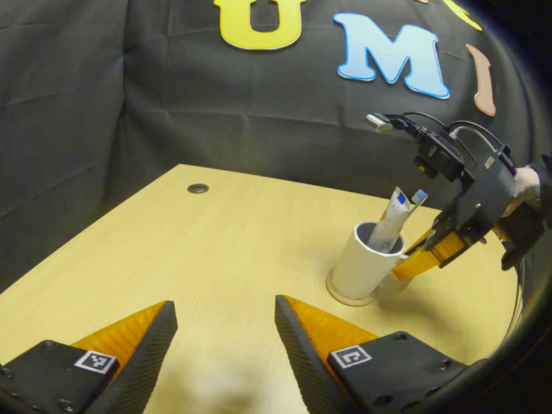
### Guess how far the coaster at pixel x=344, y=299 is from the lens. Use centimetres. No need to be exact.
34 cm from the camera.

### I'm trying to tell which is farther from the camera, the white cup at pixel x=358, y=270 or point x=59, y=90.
Farther: point x=59, y=90

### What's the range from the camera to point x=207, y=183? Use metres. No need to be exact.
Around 0.67 m.

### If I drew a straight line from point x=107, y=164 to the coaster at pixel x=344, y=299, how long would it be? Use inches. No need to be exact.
Estimated: 39 in.

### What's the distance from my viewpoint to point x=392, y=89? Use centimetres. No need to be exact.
Depth: 62 cm.

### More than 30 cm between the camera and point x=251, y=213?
Yes

